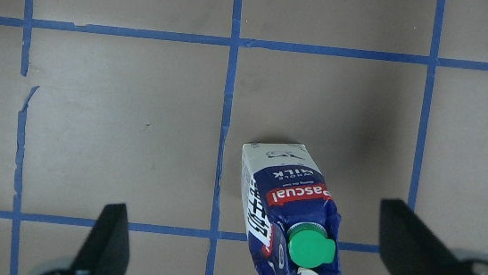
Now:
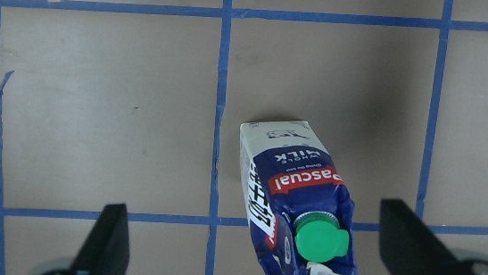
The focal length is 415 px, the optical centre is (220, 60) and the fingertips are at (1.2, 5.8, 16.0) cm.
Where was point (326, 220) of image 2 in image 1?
[316, 230]
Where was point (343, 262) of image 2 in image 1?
[329, 268]
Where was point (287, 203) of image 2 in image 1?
[282, 213]
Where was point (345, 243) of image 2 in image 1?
[332, 251]
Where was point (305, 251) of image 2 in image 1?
[297, 257]
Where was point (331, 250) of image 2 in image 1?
[319, 257]
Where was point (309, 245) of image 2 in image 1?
[300, 252]
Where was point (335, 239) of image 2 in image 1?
[323, 248]
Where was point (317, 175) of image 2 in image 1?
[309, 190]
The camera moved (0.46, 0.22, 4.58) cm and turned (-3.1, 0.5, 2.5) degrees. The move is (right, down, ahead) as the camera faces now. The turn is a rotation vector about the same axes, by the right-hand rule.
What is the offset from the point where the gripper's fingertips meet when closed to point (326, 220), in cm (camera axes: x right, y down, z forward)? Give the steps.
Same point in image 1: (316, 230)
Lens distortion: small
Corrected for the turn = (316, 230) rotated by (3.1, -0.5, -2.5) degrees = (317, 200)
Shift in y = 200 - 220 = -20 px
Pixels from centre = 200 - 60 = 140 px
Depth = (focal length * move down - pixels from centre * move ahead) / shift = (415 * 0.22 - 140 * 4.58) / (-20) = (91.3 - 641.2) / (-20) = -549.9 / (-20) = 27.5 cm
Right of the camera = (x - centre x) * depth / focal length = (326 - 220) * 27.5 / 415 = 7.0 cm
Down from the camera = (y - centre y) * depth / focal length = (220 - 60) * 27.5 / 415 = 10.6 cm
From the fingertips = (right, down, depth) - fingertips = (7.0, 10.6, 27.5) - (1.2, 5.8, 16.0) = (5.8, 4.8, 11.5) cm
Between the fingers? no
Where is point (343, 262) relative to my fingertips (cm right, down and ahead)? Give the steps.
Same point in image 1: (329, 268)
Lens distortion: small
Corrected for the turn = (329, 268) rotated by (3.1, -0.5, -2.5) degrees = (331, 236)
Shift in y = 236 - 262 = -26 px
Pixels from centre = 236 - 60 = 176 px
Depth = (focal length * move down - pixels from centre * move ahead) / shift = (415 * 0.22 - 176 * 4.58) / (-26) = (91.3 - 806.08) / (-26) = -714.78 / (-26) = 27.5 cm
Right of the camera = (x - centre x) * depth / focal length = (343 - 220) * 27.5 / 415 = 8.2 cm
Down from the camera = (y - centre y) * depth / focal length = (262 - 60) * 27.5 / 415 = 13.4 cm
From the fingertips = (right, down, depth) - fingertips = (8.2, 13.4, 27.5) - (1.2, 5.8, 16.0) = (7.0, 7.6, 11.5) cm
Between the fingers? no
